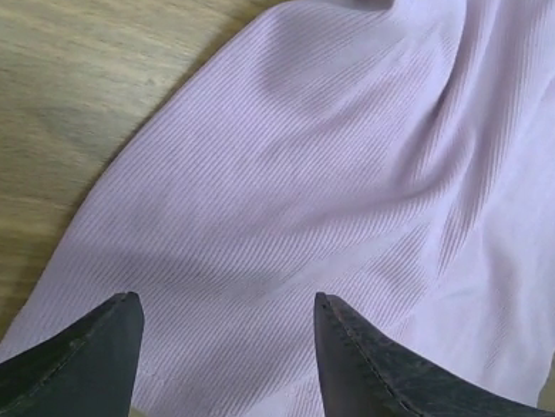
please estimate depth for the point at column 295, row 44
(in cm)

19.0 cm

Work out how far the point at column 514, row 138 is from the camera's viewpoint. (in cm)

23.4 cm

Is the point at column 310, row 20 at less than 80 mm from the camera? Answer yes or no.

no

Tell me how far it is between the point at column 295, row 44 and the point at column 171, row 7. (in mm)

42 mm

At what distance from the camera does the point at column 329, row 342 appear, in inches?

5.1 in

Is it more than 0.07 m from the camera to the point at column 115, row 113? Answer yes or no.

yes

